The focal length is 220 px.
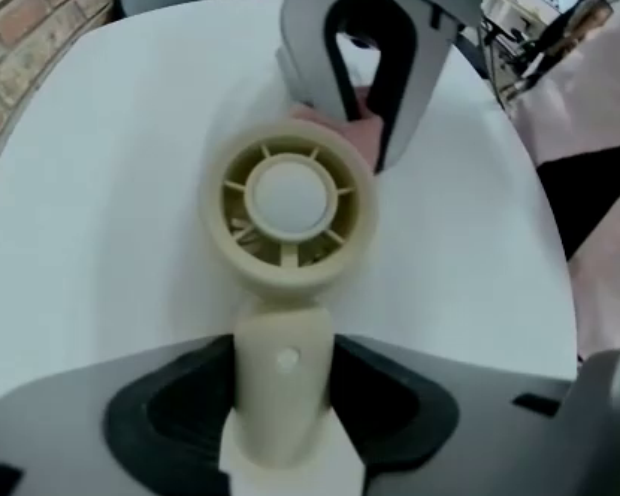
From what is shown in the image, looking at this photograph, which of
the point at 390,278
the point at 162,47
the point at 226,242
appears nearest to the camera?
the point at 226,242

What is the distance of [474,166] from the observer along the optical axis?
0.167 metres

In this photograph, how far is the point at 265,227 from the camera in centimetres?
7.9

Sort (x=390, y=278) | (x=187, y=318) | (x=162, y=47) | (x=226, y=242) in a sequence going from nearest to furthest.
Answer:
(x=226, y=242) → (x=187, y=318) → (x=390, y=278) → (x=162, y=47)

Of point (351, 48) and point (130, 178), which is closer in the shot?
point (130, 178)

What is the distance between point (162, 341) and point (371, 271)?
0.127m

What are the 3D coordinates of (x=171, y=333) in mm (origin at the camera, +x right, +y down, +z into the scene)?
(-76, 50, 108)

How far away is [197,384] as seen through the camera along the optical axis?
6.2 centimetres

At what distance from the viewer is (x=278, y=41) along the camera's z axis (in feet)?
0.580

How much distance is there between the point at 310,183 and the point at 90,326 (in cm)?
15.5

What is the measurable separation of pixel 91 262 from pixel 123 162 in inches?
3.06

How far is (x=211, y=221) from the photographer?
0.075 meters

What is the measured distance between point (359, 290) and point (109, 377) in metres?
0.167

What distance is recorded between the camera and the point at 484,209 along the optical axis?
0.515ft

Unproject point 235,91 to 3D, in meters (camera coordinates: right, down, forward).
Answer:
(-0.059, -0.130, 0.153)

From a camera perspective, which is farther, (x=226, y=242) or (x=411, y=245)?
(x=411, y=245)

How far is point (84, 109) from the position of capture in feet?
0.426

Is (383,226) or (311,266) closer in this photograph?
(311,266)

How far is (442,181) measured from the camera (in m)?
0.157

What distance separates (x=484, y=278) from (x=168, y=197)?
22.4cm

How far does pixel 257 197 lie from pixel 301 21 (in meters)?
0.086

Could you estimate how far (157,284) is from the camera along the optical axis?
0.370ft

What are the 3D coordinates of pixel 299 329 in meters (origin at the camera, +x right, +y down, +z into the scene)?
(-0.004, 0.032, 0.085)
